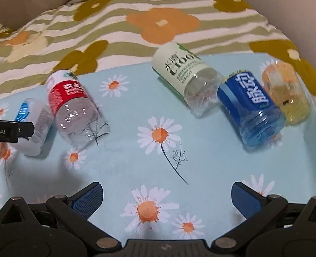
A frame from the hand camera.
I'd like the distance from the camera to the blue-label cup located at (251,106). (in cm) About 21.5 centimetres.
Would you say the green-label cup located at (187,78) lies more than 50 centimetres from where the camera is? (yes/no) No.
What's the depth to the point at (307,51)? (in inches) About 25.2 inches.
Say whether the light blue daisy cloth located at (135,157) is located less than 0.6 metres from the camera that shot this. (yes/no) Yes.
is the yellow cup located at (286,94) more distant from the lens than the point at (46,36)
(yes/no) No.
